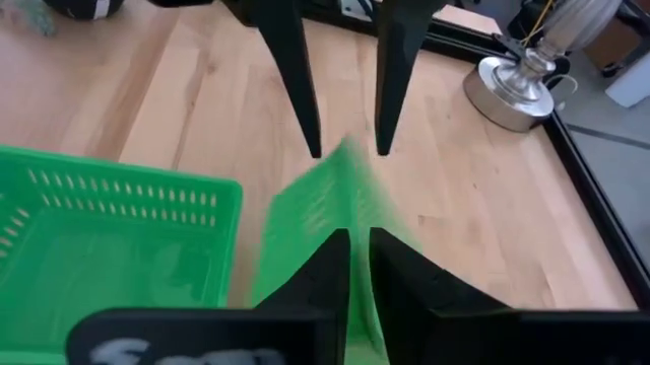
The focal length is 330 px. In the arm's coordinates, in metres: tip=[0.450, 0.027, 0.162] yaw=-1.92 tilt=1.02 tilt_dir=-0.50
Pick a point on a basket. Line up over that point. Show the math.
Basket: pixel (118, 231)
Going straight down, the gripper lands at: (288, 339)
Error right in the picture: about -0.133 m
Error up in the picture: about 0.063 m
Picture right, in the arm's axes = (cos(yaw), sin(yaw)) = (cos(-1.92), sin(-1.92)) = (-0.342, -0.940)
Picture up, in the arm's axes = (-sin(yaw), cos(yaw)) = (0.940, -0.342)
Move = error right * picture right + error up * picture up = -0.133 * (-0.342, -0.940) + 0.063 * (0.940, -0.342) = (0.105, 0.103) m
Target = tip + move = (0.450, 0.027) + (0.105, 0.103) = (0.555, 0.130) m
Distance to move = sqrt(0.105^2 + 0.103^2) = 0.147 m
Lined up before the move (within 0.02 m)? 0.147 >= 0.02, so no
